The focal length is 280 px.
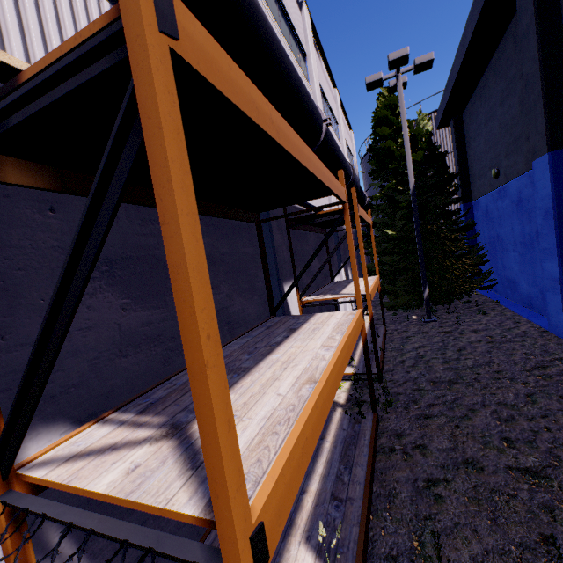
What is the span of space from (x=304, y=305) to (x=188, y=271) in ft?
21.5

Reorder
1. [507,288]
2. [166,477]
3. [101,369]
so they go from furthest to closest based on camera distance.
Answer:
[507,288]
[101,369]
[166,477]

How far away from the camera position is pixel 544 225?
802 cm

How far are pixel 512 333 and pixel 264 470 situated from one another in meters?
10.4

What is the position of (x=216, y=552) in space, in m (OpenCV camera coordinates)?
(-0.28, 1.18, 1.22)

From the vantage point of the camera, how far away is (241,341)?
4.29 meters

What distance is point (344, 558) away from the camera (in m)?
2.91

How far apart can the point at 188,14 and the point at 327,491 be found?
15.8 ft

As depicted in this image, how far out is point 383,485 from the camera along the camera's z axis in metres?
3.99

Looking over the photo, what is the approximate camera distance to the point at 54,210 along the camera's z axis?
7.86 ft

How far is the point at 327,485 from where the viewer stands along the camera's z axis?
3.87 metres

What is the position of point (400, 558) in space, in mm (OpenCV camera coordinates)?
(1281, 2973, 3025)

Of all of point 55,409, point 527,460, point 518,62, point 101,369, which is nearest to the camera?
point 55,409

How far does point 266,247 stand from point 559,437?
5.89m

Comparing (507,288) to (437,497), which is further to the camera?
(507,288)

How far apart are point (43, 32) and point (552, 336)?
12.0m

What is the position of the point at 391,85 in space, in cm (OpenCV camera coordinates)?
(453, -810, 1165)

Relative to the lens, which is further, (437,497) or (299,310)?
(299,310)

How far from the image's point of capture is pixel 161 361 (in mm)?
3240

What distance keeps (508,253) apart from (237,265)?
1283 centimetres

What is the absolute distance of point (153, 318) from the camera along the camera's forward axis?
10.5 feet

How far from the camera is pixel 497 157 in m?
12.0
